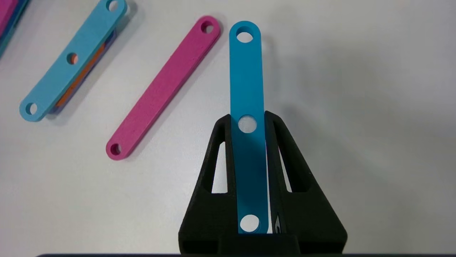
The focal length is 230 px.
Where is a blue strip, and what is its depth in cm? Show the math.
Location: (48, 91)
Edges: (63, 51), (84, 67)
Size in the image = sqrt((84 - 63)^2 + (67 - 51)^2) = 26 px
Physical size: about 2.1 cm
Depth = focal length * physical size / size in the image = 230 * 2.1 / 26 = 18.6 cm
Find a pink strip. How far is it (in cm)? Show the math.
Location: (197, 44)
Edges: (110, 157), (215, 19)
Size in the image = sqrt((215 - 110)^2 + (157 - 19)^2) = 173 px
Physical size: about 12.7 cm
Depth = focal length * physical size / size in the image = 230 * 12.7 / 173 = 16.9 cm
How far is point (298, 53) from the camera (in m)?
0.16
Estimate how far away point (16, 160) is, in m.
0.19
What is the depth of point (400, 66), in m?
0.15
